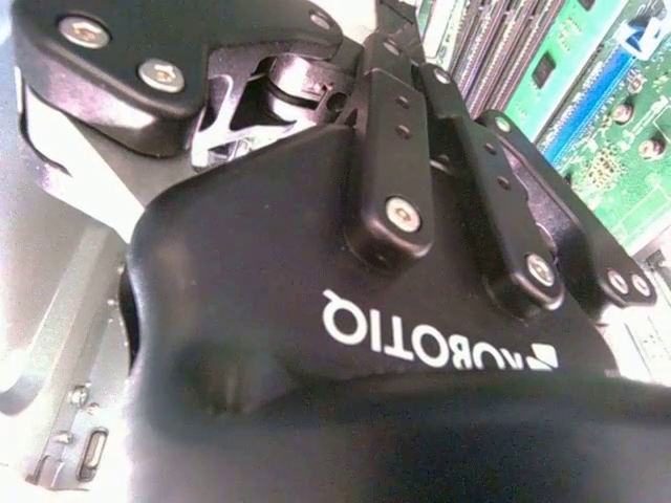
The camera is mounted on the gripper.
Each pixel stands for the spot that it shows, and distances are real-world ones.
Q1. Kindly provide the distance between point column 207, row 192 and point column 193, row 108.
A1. About 1.7 cm

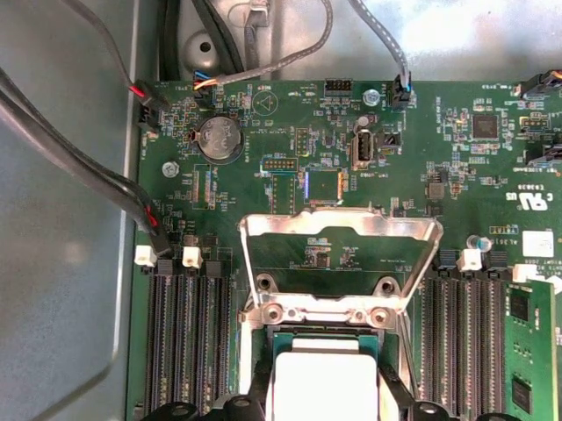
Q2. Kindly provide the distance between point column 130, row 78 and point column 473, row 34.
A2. About 17.3 cm

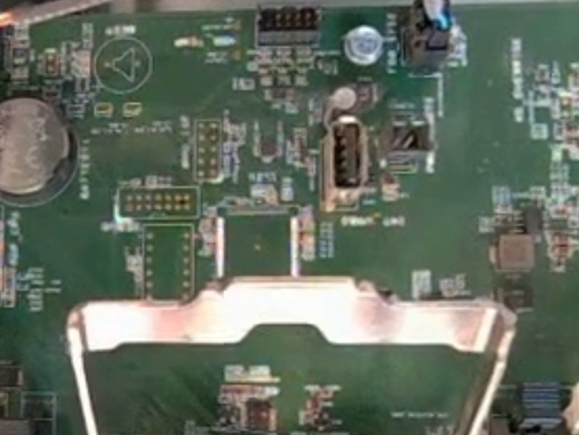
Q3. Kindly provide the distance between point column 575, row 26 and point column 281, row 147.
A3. About 6.5 cm

